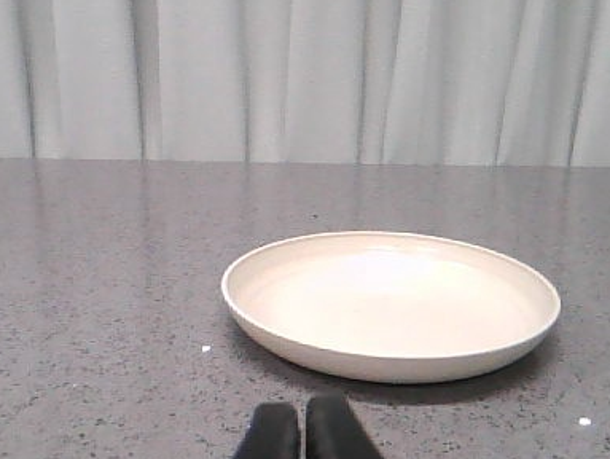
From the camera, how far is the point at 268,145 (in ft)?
3.012

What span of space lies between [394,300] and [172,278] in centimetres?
16.0

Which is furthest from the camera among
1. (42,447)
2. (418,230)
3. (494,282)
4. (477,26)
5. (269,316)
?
(477,26)

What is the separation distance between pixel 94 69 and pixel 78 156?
10.4cm

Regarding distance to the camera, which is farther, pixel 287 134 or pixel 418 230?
pixel 287 134

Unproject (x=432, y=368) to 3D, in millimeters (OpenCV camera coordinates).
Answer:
(62, 68, 384)

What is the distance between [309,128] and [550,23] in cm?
28.3

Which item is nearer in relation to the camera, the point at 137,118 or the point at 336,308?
the point at 336,308

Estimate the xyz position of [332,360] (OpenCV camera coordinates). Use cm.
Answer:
(1.3, 6.6, 39.1)

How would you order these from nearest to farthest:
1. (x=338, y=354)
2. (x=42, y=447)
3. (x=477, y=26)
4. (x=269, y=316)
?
(x=42, y=447) < (x=338, y=354) < (x=269, y=316) < (x=477, y=26)

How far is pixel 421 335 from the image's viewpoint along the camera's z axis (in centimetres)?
45.5

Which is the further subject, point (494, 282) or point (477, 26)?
point (477, 26)

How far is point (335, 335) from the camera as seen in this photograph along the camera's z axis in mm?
450

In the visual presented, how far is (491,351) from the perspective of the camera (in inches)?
15.21

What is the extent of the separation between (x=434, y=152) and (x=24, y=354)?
0.589 metres

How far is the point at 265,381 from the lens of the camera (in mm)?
413

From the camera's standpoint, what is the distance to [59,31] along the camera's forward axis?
2.825ft

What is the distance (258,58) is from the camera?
896 millimetres

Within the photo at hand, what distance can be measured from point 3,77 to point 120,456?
0.653 m

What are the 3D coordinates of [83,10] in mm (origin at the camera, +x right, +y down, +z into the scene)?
(-238, -235, 858)

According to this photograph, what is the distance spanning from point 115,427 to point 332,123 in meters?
0.591

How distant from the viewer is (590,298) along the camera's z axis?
1.742 ft

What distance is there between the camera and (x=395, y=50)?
887mm
